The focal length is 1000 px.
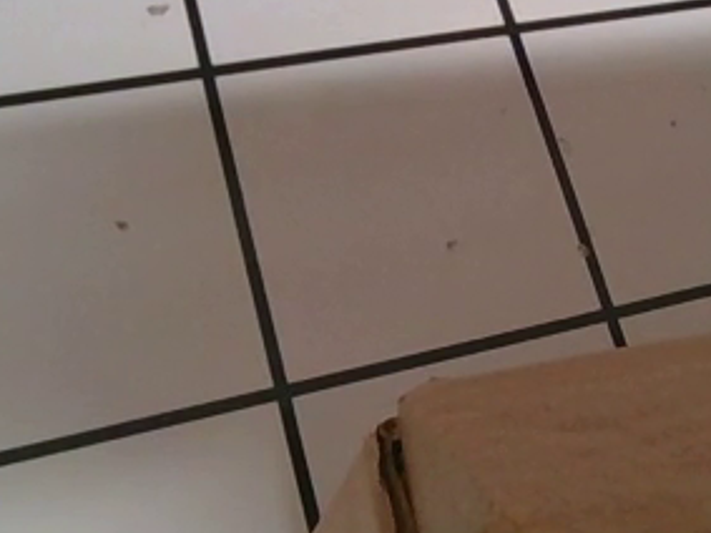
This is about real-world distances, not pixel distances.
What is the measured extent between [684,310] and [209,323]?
141 mm

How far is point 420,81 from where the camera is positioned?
31.1cm

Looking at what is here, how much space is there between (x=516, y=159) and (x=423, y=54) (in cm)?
4.5

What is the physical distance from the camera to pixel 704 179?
0.31 metres

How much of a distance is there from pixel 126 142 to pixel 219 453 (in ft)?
0.31

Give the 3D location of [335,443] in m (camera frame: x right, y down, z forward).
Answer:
(-0.005, 0.048, 0.271)

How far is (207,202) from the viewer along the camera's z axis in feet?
0.95

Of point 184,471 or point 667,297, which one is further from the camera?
point 667,297

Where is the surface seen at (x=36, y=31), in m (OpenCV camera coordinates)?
(-0.093, -0.069, 0.300)

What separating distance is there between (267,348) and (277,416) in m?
0.02

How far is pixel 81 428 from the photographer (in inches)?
10.42

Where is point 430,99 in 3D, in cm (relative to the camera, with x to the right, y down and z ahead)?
(2.4, -5.2, 31.0)

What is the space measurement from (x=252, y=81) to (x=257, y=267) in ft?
0.19

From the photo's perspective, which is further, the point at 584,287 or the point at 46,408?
the point at 584,287

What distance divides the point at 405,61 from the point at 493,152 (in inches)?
1.59

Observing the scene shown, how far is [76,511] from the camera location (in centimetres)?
25.8

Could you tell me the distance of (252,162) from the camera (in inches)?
11.62

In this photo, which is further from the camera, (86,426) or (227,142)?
(227,142)

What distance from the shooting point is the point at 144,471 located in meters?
0.26

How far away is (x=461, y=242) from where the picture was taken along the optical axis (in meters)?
0.29

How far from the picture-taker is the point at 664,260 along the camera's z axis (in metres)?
0.30
